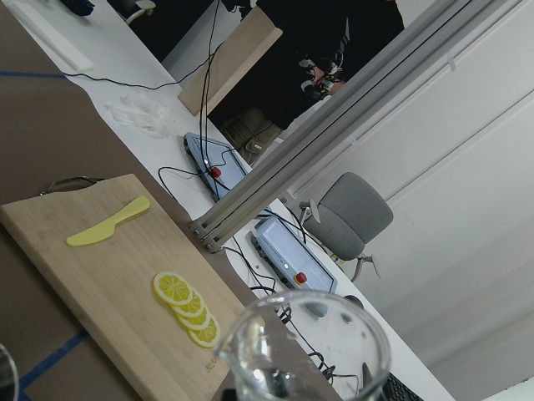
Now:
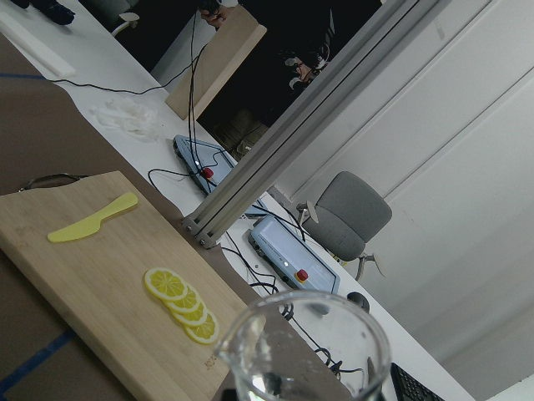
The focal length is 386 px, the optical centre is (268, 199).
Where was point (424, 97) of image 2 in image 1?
[434, 103]
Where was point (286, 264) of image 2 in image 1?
[286, 266]
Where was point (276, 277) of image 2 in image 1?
[276, 279]
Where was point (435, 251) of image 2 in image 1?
[433, 256]
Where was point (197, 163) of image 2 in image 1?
[206, 162]
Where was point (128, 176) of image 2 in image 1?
[141, 179]
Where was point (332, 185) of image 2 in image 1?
[336, 186]
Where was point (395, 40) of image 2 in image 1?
[407, 70]
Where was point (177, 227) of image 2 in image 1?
[185, 230]
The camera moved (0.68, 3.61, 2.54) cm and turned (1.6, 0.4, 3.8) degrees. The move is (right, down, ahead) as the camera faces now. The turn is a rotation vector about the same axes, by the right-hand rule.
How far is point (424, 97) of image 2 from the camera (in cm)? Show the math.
Same point in image 1: (434, 103)
Lens distortion: small
Corrected for the turn = (434, 103) rotated by (-1.6, -0.4, -3.8) degrees = (423, 104)
Shift in y = 104 - 97 = 7 px, too small to triangulate
Depth: about 225.7 cm
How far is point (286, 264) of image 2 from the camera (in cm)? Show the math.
Same point in image 1: (286, 266)
Lens distortion: small
Corrected for the turn = (286, 266) rotated by (-1.6, -0.4, -3.8) degrees = (288, 276)
Shift in y = 276 - 264 = 12 px
Pixels from centre = 276 - 199 = 77 px
Depth = (focal length * move down - pixels from centre * move ahead) / shift = (386 * 3.61 - 77 * 2.54) / 12 = (1393.46 - 195.58) / 12 = 1197.88 / 12 = 99.8 cm
